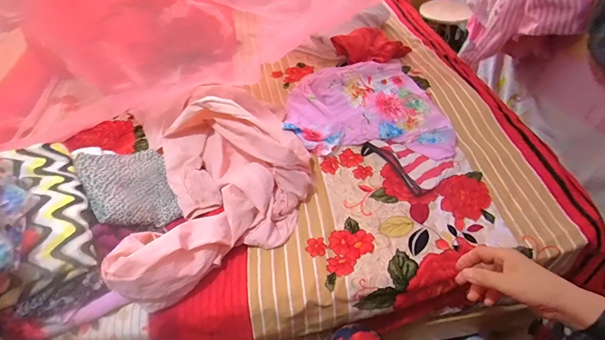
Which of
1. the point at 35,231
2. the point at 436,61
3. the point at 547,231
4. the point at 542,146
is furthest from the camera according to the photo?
the point at 436,61

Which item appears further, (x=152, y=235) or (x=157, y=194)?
(x=157, y=194)

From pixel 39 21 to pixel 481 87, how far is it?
1390 millimetres

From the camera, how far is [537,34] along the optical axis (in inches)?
39.74

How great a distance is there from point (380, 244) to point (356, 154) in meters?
0.235

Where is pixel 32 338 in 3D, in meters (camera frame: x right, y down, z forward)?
(-0.424, 0.264, 0.540)

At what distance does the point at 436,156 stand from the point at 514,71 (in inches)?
27.82

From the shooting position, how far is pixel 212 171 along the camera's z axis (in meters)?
0.733

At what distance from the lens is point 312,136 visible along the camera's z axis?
2.612ft

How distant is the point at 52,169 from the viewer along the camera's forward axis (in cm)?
65.1

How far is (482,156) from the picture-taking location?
755 mm

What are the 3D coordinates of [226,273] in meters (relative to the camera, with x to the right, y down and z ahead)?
(-0.141, 0.191, 0.637)

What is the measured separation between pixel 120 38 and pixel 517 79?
1364 millimetres

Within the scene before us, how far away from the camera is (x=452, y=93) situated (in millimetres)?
883

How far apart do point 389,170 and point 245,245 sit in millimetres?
341

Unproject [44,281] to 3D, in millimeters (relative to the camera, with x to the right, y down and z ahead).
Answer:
(-390, 169, 520)

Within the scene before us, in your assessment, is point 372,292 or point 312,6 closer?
point 372,292

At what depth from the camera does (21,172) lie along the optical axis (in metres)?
0.636

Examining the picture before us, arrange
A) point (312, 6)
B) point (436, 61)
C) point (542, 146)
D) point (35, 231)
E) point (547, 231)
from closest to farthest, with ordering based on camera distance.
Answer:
point (35, 231)
point (547, 231)
point (542, 146)
point (436, 61)
point (312, 6)

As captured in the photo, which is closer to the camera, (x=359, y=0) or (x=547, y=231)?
(x=547, y=231)

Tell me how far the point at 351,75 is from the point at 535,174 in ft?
1.507

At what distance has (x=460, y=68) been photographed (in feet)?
3.242

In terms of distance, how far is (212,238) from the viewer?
595 mm
